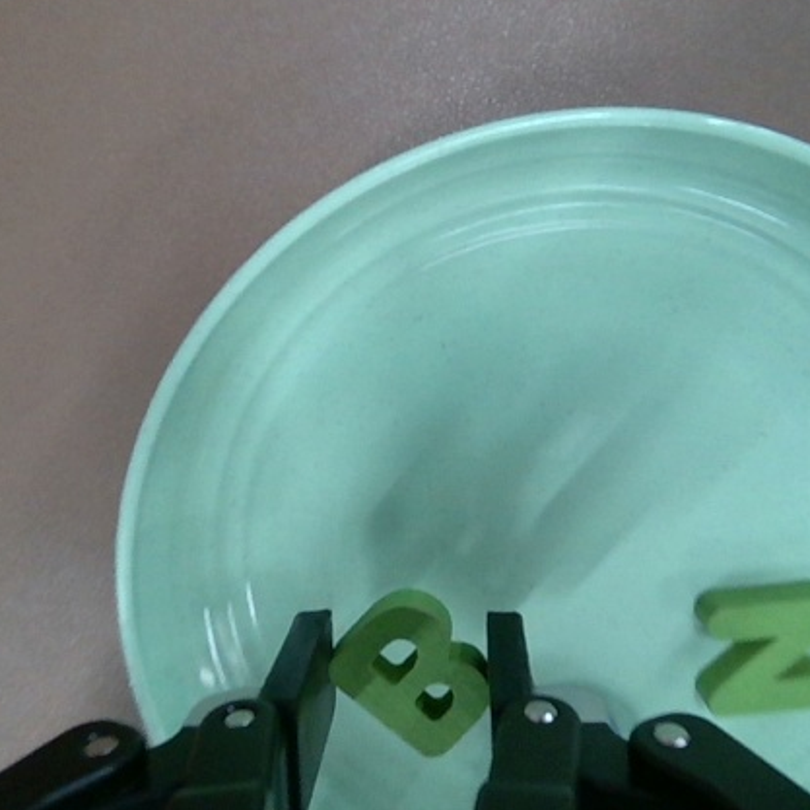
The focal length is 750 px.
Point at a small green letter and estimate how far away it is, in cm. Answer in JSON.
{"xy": [428, 694], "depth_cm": 15.0}
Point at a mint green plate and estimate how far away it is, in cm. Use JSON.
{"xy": [579, 370], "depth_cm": 16.8}
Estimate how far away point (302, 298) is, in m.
0.153
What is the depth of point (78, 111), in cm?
16.0
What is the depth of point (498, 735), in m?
0.112
